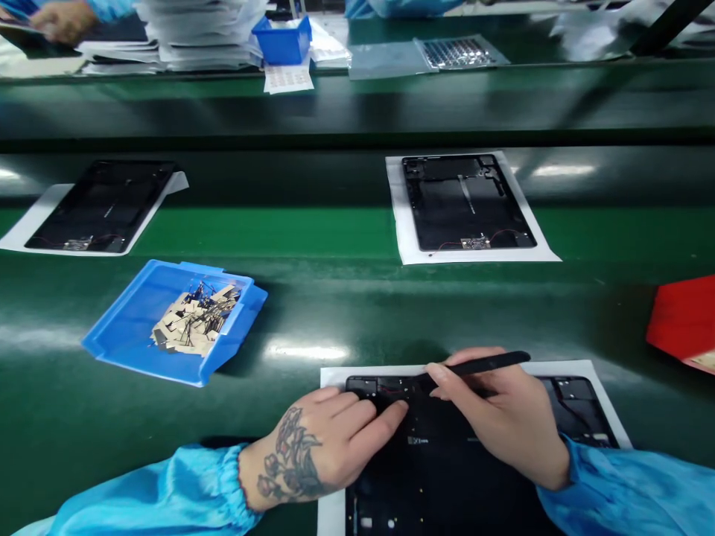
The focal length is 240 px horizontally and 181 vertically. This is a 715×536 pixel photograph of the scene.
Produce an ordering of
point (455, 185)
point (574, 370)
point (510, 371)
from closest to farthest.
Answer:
1. point (510, 371)
2. point (574, 370)
3. point (455, 185)

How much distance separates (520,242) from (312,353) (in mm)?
332

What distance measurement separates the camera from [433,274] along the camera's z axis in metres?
0.307

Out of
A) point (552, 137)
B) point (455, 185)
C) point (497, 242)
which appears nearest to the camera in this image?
point (497, 242)

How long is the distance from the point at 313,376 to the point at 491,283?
253 millimetres

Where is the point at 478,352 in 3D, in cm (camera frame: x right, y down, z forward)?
(9.6, 8.9, 19.3)

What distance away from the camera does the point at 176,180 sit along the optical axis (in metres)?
0.393

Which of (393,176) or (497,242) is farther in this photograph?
(393,176)

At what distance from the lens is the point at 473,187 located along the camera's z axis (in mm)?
382

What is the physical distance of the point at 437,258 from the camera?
0.317 metres

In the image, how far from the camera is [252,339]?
0.901ft

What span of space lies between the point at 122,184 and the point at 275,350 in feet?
1.515

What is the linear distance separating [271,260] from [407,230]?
19.9 cm

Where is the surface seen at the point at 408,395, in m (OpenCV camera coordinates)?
(0.050, 0.169, 0.239)

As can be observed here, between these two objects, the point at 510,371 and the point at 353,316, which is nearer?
the point at 510,371

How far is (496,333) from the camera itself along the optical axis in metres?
0.273

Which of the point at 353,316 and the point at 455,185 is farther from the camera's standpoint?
the point at 455,185

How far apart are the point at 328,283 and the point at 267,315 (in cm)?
9.1

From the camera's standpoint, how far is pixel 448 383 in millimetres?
193

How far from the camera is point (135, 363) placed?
235 mm

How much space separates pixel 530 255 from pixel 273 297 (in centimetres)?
34.3

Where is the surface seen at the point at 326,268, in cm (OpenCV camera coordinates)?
(-4.2, 0.1, 31.2)

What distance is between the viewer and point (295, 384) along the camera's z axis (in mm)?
248
